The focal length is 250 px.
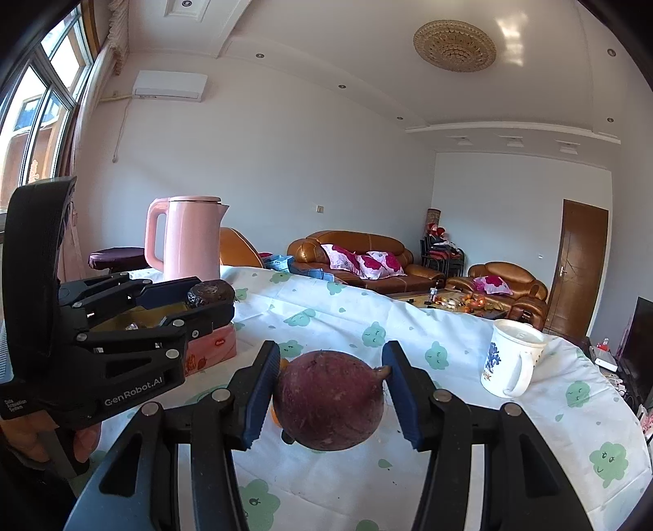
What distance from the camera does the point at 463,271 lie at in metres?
3.968

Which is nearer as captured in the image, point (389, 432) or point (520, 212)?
point (389, 432)

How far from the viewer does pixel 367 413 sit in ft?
0.298

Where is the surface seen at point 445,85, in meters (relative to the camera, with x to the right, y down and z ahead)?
(1.406, -2.361, 2.097)

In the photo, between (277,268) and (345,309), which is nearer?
(345,309)

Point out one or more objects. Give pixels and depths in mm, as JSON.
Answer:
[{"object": "reddish-purple sweet potato", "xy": [329, 402], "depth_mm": 86}]

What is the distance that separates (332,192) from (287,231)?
32.50 inches

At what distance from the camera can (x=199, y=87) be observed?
169.6 cm

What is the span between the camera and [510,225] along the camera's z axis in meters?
3.264

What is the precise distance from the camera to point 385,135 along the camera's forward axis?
341.5cm

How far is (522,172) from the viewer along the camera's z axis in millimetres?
2964

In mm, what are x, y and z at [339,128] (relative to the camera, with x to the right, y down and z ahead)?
(130, -2057, 2932)

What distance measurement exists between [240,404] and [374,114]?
4.105 meters

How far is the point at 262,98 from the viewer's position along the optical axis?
223.1cm

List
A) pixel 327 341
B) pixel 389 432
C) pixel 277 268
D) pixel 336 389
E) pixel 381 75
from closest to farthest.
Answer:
1. pixel 336 389
2. pixel 389 432
3. pixel 327 341
4. pixel 277 268
5. pixel 381 75

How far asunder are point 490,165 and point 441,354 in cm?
456.8

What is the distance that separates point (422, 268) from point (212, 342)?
3577mm

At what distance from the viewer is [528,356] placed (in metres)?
0.239
